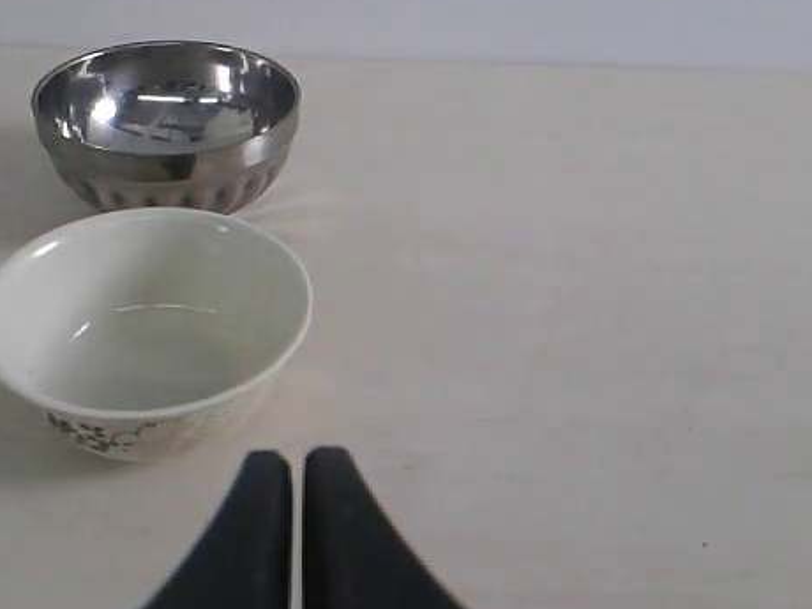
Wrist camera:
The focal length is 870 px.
Ignoring sideways offset, the dimpled bowl near (166, 119) is ahead of the fingertips along the tool axis by 39.1 cm.
To bring the tool in line with the white bowl near (143, 325), nudge it left.
The off-center distance of the dimpled bowl near (166, 119) from the gripper centerline is 7.3 cm to the left.
